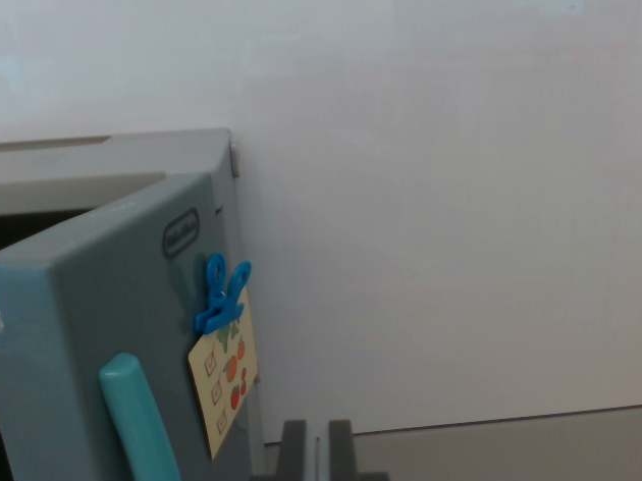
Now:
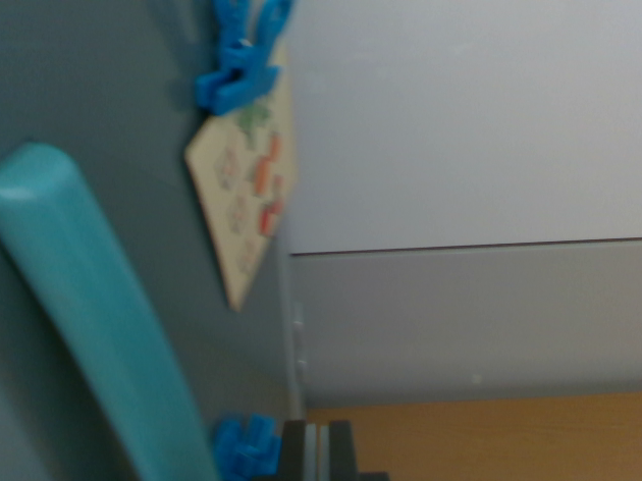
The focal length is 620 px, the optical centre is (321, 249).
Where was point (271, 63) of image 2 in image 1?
[239, 302]
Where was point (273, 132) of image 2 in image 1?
[240, 341]
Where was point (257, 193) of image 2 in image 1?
[230, 379]
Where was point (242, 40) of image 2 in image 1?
[221, 292]
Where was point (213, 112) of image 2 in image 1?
[204, 332]
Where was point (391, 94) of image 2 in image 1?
[332, 309]
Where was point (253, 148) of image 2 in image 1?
[227, 351]
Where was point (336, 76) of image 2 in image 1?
[291, 299]
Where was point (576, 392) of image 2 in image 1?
out of view
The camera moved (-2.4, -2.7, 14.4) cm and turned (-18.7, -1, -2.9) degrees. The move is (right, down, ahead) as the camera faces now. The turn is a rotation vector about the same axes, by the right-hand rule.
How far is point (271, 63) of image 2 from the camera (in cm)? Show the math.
Match in image 1: (239, 302)
Lens distortion: small
Without the rotation = (239, 302) rotated by (18.7, 1, 2.9) degrees = (251, 93)
Parallax in y = 93 − 63 = 30 px
Pixels from centre = 93 − 249 = -156 px
Depth = (focal length × move down − pixels from centre × move ahead) ÷ parallax = (620 × (-2.7) − (-156) × 14.4) ÷ 30 = (-1674 − (-2246.4)) ÷ 30 = 572.4 ÷ 30 = 19.1 cm
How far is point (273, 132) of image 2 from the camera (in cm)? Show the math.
Match in image 1: (240, 341)
Lens distortion: small
Without the rotation = (240, 341) rotated by (18.7, 1, 2.9) degrees = (251, 133)
Parallax in x = 251 − 273 = -22 px
Pixels from centre = 251 − 321 = -70 px
Depth = (focal length × move right − pixels from centre × move ahead) ÷ parallax = (620 × (-2.4) − (-70) × 14.4) ÷ (-22) = (-1488 − (-1008)) ÷ (-22) = -480 ÷ (-22) = 21.8 cm
